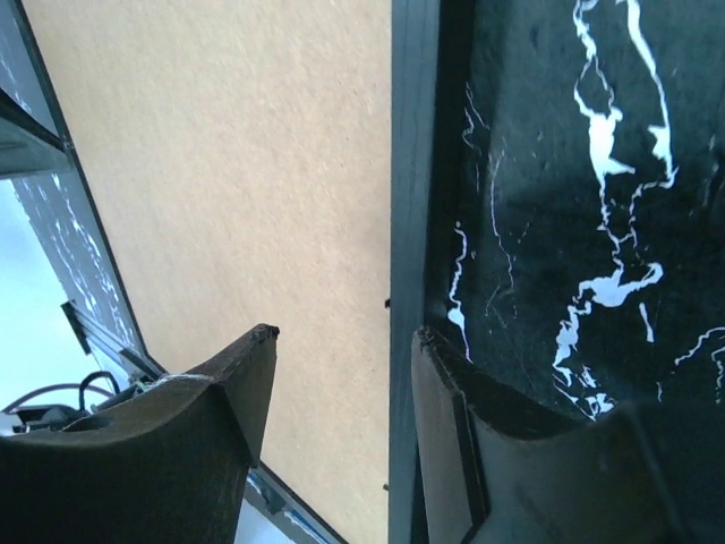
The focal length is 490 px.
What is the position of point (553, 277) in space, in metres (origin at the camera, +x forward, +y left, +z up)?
(0.141, -0.055, -0.001)

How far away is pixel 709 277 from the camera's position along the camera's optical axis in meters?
0.11

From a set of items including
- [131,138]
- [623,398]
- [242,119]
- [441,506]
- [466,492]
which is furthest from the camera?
[131,138]

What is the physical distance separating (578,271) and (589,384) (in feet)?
0.13

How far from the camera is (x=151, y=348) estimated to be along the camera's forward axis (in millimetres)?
471

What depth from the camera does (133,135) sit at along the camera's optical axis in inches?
11.17

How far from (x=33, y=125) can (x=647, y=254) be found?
405 mm

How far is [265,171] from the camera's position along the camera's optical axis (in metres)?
0.21

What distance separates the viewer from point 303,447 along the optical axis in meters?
0.31

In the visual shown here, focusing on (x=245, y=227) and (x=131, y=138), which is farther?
(x=131, y=138)

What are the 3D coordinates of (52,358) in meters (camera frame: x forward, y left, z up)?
(0.754, 0.479, -0.134)

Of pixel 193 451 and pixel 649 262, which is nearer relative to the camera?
pixel 193 451

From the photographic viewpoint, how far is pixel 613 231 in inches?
4.87

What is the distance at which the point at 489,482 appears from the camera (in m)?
0.06

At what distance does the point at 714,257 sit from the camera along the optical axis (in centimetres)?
11.0

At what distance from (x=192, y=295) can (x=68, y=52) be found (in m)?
0.17

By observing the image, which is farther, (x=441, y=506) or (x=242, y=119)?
(x=242, y=119)

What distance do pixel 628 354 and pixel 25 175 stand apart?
415 mm

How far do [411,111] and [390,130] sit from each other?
0.01 m

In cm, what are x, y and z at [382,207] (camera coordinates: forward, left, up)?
(16.7, -0.7, 2.2)

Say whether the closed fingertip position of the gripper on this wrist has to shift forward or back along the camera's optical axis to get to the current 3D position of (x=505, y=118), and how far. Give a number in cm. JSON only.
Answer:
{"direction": "back", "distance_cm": 1.8}

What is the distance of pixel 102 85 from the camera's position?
0.28 meters

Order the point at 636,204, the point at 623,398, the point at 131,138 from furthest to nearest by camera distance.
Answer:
the point at 131,138
the point at 623,398
the point at 636,204

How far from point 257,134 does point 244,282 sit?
9.2cm

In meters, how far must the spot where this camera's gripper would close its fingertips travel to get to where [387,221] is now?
0.04

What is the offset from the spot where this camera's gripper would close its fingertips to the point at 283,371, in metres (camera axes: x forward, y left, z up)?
(0.131, 0.038, -0.037)

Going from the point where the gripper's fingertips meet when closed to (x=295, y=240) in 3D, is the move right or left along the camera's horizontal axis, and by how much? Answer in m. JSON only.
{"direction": "left", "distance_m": 0.022}
